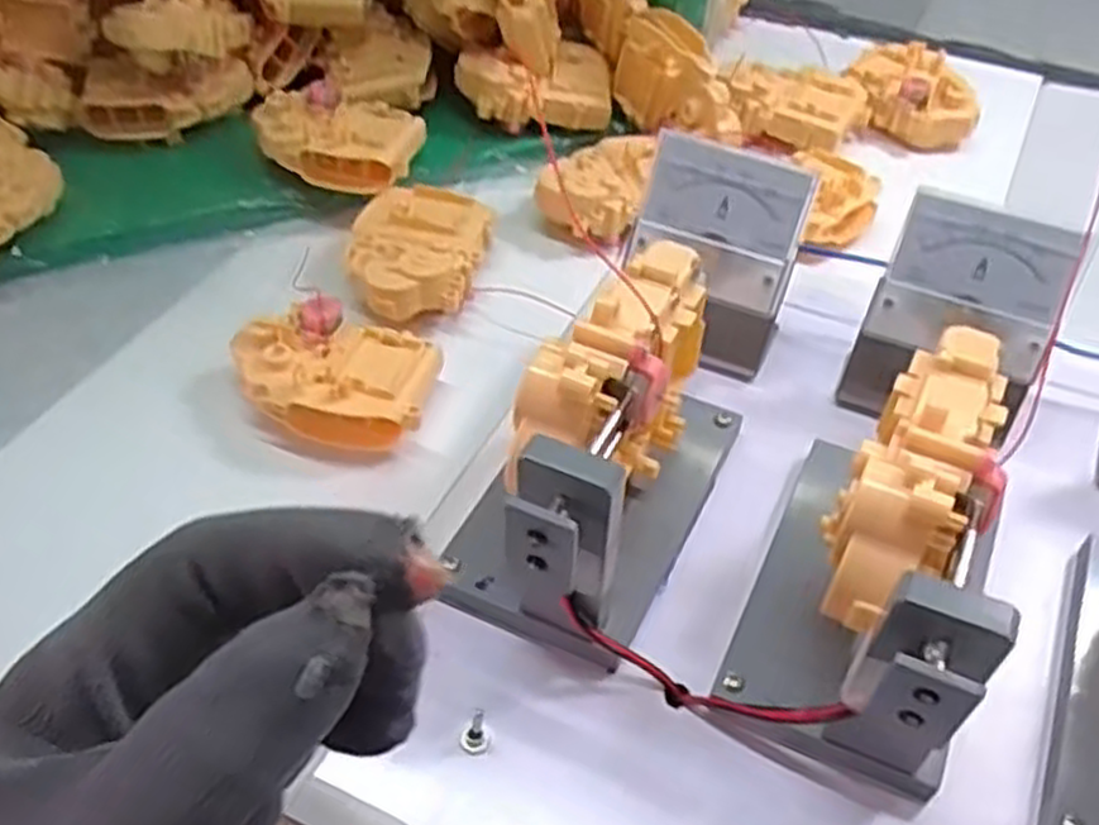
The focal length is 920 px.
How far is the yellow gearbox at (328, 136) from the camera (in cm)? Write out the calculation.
Endpoints: (251, 116), (423, 145)
True size ≈ 10.3 cm
Size in pixels = √((423 − 251)² + (145 − 116)²) = 174 px
Depth = focal length × true size ÷ size in pixels = 920 × 10.3 ÷ 174 = 54.5 cm
